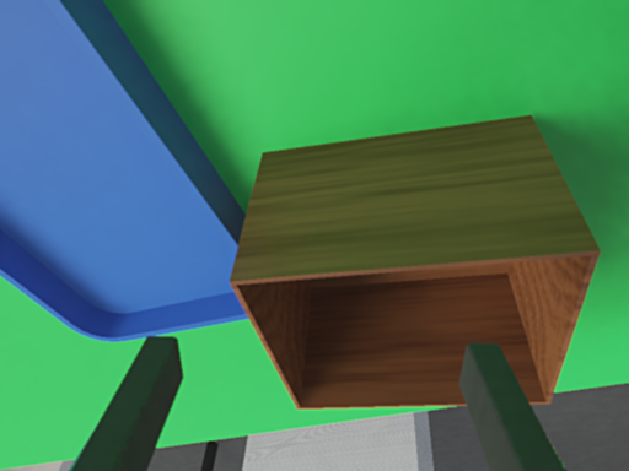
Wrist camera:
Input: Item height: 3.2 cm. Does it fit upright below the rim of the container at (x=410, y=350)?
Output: yes
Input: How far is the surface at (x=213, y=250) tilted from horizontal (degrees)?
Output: 0
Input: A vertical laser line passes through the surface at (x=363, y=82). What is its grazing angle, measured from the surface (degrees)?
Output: 90
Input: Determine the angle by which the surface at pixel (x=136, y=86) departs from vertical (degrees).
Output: 0
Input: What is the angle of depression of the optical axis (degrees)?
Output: 45
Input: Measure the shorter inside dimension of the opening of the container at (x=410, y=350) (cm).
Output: 8.6
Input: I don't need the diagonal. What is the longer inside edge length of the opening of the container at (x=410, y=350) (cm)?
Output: 10.0
